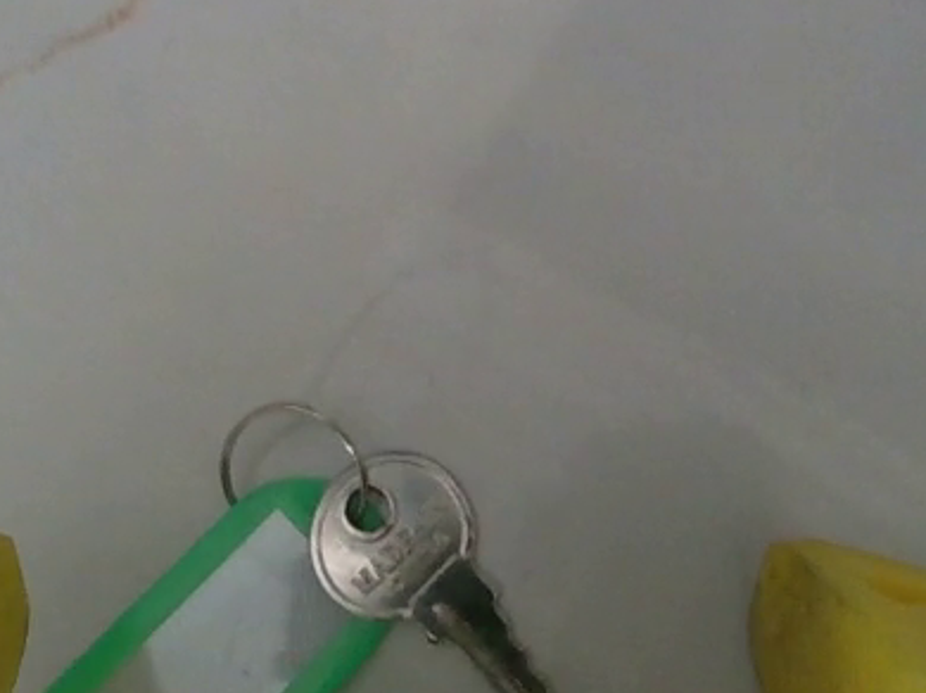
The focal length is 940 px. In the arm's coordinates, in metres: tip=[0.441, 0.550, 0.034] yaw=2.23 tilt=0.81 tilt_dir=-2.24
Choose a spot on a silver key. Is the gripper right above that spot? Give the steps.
Silver key: at (402, 547)
Spot straight below the gripper: (407, 582)
Offset right in the picture ≈ -0.001 m
Offset up in the picture ≈ 0.004 m
Picture right, in the arm's axes = (cos(yaw), sin(yaw)) = (cos(2.23), sin(2.23)) = (-0.612, 0.790)
Picture up, in the arm's axes = (-sin(yaw), cos(yaw)) = (-0.790, -0.612)
Move = offset right × picture right + offset up × picture up = -0.001 × (-0.612, 0.790) + 0.004 × (-0.790, -0.612) = (-0.003, -0.003) m
Target = tip + move = (0.441, 0.550) + (-0.003, -0.003) = (0.438, 0.547) m
Distance to move = √((-0.003)² + (-0.003)²) = 0.004 m
Lined up (within 0.02 m)? 0.004 < 0.02, so yes
